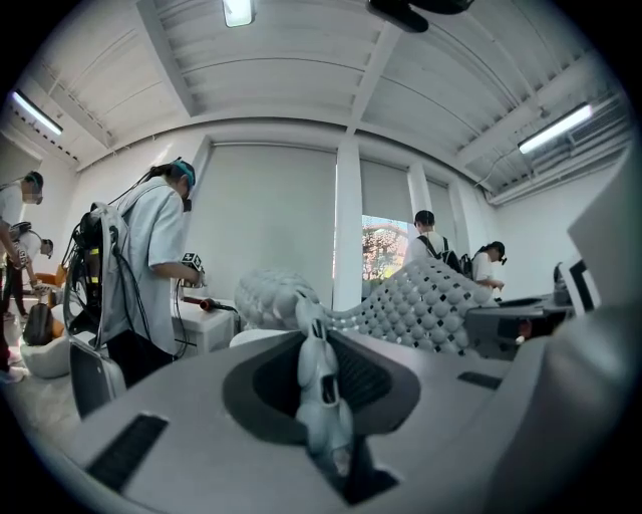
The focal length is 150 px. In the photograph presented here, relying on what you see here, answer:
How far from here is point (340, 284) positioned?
1286mm

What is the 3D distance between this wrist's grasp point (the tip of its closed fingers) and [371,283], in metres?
1.494

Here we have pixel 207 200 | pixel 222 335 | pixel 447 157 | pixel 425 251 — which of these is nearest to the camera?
pixel 222 335

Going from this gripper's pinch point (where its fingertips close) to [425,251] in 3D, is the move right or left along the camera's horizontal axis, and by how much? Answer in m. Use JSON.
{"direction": "right", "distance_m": 0.836}

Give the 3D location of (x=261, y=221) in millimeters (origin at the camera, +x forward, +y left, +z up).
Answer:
(1362, 562, 330)

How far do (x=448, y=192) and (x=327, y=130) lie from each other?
202.6cm

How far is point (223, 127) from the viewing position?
47.51 inches

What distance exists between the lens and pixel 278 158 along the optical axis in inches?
57.44

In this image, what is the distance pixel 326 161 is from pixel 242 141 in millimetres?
1017

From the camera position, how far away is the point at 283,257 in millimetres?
1363

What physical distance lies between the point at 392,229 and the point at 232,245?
1.674 metres

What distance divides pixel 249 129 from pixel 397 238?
2.045 metres

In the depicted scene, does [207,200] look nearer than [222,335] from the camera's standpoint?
No

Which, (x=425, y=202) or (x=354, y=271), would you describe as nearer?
(x=354, y=271)

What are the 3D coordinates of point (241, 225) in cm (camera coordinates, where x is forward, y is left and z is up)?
(132.5, 75.1, 29.1)

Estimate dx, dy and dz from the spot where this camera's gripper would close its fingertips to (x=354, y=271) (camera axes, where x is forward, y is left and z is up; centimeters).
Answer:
(120.5, -29.2, -8.4)

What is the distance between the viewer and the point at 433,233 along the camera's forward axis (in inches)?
44.32

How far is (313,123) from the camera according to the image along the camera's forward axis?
136.7 cm

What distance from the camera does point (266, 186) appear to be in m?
1.405

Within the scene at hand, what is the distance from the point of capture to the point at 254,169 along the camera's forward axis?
4.601 ft

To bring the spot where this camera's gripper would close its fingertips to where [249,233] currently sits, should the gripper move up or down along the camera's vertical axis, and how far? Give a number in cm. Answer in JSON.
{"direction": "up", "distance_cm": 26.6}

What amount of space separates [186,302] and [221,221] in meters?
0.800

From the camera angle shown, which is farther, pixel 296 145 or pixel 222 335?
pixel 296 145

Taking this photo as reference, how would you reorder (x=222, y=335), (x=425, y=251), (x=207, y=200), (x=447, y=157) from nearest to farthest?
(x=222, y=335) < (x=425, y=251) < (x=207, y=200) < (x=447, y=157)

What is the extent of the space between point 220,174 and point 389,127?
197.5 centimetres

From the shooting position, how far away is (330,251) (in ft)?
4.737

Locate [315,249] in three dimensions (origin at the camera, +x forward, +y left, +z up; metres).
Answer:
(1.421, 0.049, 0.062)
